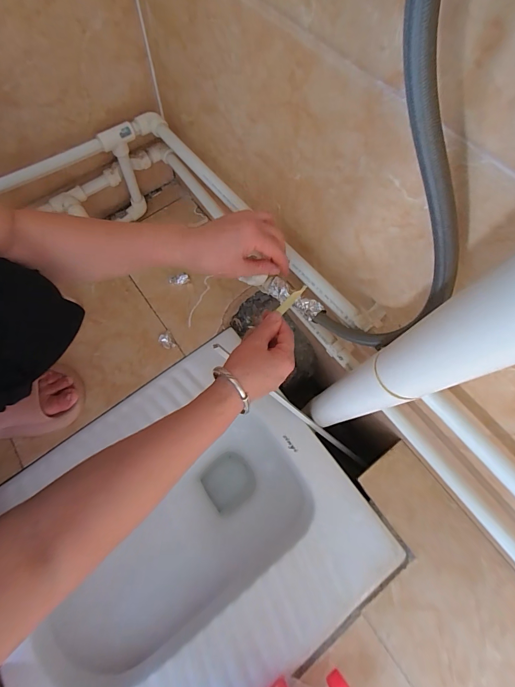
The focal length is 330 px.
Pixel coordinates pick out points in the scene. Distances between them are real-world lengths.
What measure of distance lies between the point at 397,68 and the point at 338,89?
0.056 m

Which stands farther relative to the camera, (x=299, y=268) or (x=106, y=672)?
(x=106, y=672)

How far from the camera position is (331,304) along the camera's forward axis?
0.386 meters

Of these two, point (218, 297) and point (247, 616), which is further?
point (218, 297)

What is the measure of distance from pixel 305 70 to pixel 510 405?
0.340 metres

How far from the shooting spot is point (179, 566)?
0.557 metres

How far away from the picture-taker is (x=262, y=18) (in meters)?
0.249

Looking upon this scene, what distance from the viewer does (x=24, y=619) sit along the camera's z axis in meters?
0.217

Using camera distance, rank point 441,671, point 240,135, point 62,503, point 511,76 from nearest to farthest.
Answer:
1. point 511,76
2. point 62,503
3. point 240,135
4. point 441,671

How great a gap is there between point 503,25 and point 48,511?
0.416 metres

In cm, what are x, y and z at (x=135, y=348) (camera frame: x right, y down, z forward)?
(-22.2, 0.2, 57.2)

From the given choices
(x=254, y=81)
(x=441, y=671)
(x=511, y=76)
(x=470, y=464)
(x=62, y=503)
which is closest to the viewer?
(x=511, y=76)

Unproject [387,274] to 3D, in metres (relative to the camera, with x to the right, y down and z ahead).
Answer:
(0.126, -0.074, 0.340)

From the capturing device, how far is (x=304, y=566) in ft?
1.677

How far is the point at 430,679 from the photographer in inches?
19.47

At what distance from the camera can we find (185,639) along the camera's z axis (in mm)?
488

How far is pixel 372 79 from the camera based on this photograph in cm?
22.1

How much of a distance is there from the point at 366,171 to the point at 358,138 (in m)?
0.028

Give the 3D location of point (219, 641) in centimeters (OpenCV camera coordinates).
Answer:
(-5.7, 37.8, 48.2)

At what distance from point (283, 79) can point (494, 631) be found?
70.9 cm

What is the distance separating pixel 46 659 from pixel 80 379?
0.362 meters

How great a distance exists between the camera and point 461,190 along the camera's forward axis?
0.228 m

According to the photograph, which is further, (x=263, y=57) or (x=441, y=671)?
(x=441, y=671)
